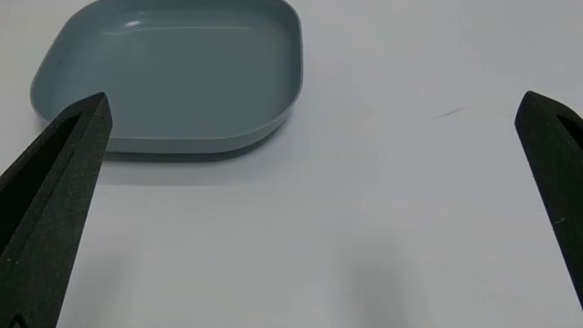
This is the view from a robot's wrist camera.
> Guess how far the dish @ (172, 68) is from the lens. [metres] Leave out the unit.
0.293
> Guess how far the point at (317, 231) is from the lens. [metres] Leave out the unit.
0.224
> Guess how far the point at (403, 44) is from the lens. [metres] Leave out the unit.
0.318
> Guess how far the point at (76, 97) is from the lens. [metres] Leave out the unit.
0.273
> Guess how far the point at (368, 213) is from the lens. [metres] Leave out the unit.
0.231
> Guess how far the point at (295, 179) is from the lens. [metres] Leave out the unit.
0.243
